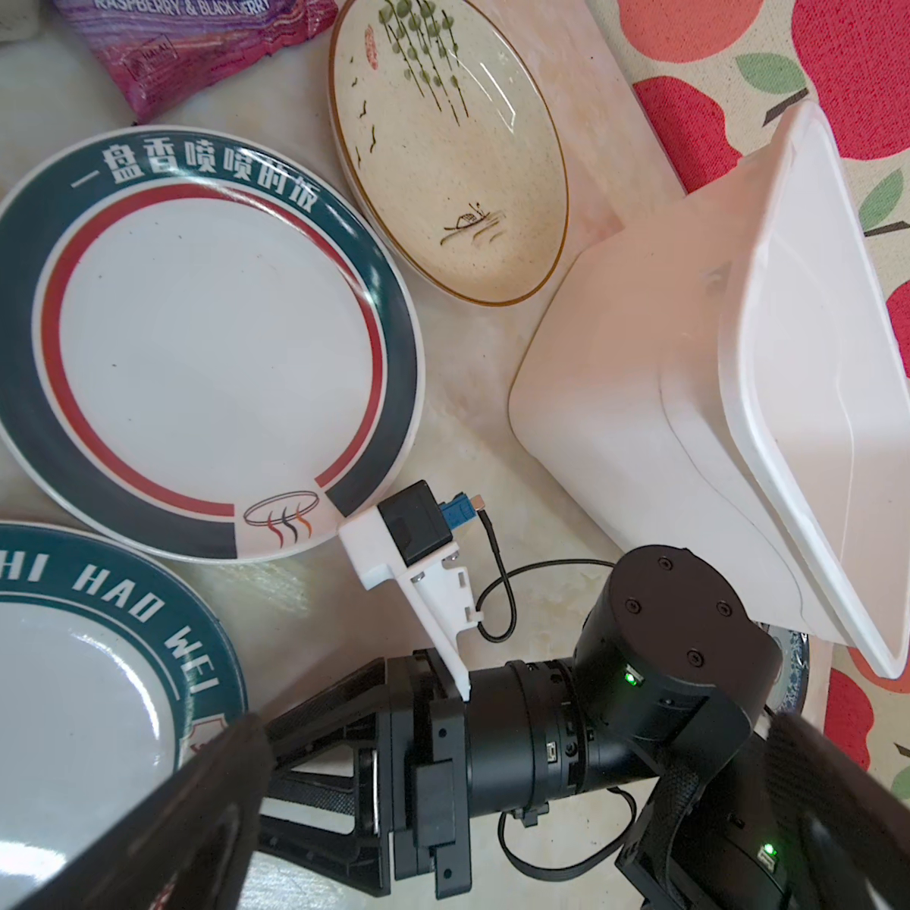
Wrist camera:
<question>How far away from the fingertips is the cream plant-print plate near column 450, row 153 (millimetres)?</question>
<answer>approx. 330mm</answer>
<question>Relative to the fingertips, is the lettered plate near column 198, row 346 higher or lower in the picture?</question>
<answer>higher</answer>
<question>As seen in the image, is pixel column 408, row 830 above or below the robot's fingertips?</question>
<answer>below</answer>
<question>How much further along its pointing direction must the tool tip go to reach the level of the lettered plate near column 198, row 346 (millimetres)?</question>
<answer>approx. 160mm</answer>
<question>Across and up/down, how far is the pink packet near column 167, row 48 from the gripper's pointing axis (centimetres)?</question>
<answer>14.4cm left / 13.0cm up</answer>
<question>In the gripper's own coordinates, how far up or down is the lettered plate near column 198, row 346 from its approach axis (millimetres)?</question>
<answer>23mm up</answer>
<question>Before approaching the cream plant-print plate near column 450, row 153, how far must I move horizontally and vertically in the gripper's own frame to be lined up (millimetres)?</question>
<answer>45mm left / 98mm up</answer>
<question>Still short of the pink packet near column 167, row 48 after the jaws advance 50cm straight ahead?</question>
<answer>no</answer>
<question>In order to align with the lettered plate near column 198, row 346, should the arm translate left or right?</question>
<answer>left</answer>
